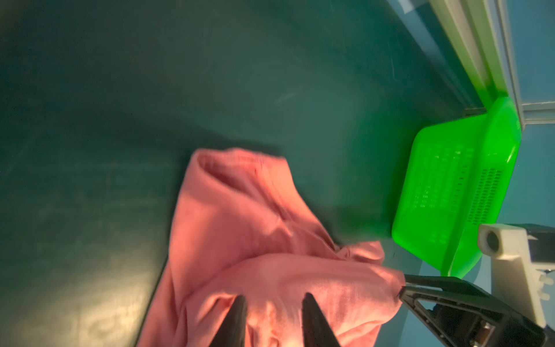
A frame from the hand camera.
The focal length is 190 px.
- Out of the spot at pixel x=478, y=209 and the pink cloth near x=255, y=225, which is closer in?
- The pink cloth near x=255, y=225
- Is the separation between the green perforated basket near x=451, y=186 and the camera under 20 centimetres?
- No
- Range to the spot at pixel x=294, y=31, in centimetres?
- 16.4 centimetres
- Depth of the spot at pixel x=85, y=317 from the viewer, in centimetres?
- 12.2 centimetres
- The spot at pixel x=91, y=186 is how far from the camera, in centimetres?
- 11.1 centimetres
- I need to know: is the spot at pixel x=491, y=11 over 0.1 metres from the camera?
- Yes
